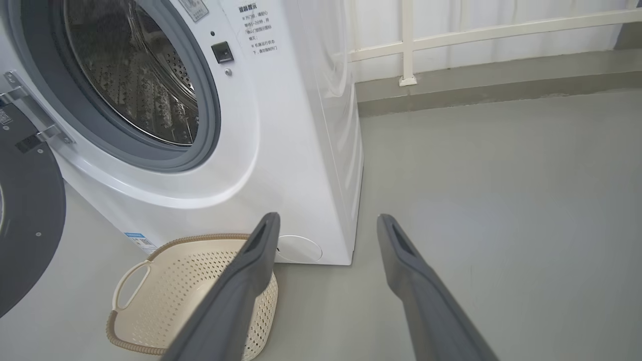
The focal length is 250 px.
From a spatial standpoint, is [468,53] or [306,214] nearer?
[306,214]

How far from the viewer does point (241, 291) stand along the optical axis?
0.064 m

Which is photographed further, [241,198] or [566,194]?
[566,194]

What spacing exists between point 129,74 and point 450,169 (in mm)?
829

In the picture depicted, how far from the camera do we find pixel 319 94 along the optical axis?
33.8cm

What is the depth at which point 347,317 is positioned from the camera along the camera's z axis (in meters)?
0.462

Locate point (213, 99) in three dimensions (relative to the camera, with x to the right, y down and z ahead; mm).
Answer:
(-150, -112, 342)

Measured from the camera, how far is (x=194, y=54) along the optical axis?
298 mm

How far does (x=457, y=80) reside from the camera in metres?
0.939

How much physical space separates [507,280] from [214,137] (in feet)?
1.887

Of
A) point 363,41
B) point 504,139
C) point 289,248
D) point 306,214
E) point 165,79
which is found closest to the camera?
point 306,214

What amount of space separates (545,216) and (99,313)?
109.7cm

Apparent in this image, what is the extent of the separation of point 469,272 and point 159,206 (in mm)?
634

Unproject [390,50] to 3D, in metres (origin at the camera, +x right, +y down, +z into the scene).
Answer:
(0.273, -0.496, 0.937)

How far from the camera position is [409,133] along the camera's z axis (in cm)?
88.1

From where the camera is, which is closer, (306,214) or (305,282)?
(306,214)

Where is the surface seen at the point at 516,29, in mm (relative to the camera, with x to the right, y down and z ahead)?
(695, -531, 833)

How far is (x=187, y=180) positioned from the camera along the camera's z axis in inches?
18.19

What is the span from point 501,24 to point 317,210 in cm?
98.5

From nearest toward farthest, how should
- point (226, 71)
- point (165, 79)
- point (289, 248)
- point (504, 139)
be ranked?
1. point (226, 71)
2. point (289, 248)
3. point (165, 79)
4. point (504, 139)

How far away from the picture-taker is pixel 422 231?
566 millimetres

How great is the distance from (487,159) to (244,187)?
66.1 centimetres

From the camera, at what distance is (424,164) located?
73.5 cm
